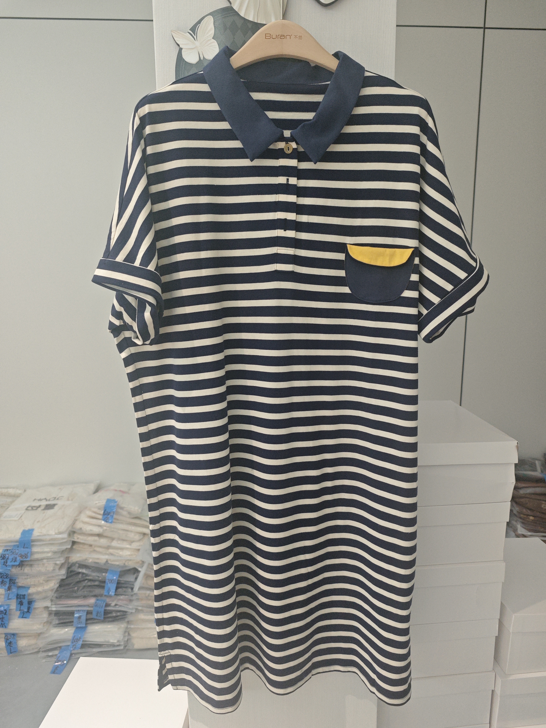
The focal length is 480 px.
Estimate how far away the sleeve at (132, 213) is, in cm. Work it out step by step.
Edges: (132, 120), (158, 335)
Actual size ≈ 33.2 cm
Size in the image = √((158 − 132)² + (335 − 120)²) = 217 px
Distance from the camera = focal length × actual size / size in the image = 480 × 33.2 / 217 = 73.4 cm
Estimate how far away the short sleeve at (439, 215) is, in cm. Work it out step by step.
Edges: (430, 108), (427, 343)
Actual size ≈ 36.1 cm
Size in the image = √((430 − 427)² + (343 − 108)²) = 235 px
Distance from the camera = focal length × actual size / size in the image = 480 × 36.1 / 235 = 73.7 cm
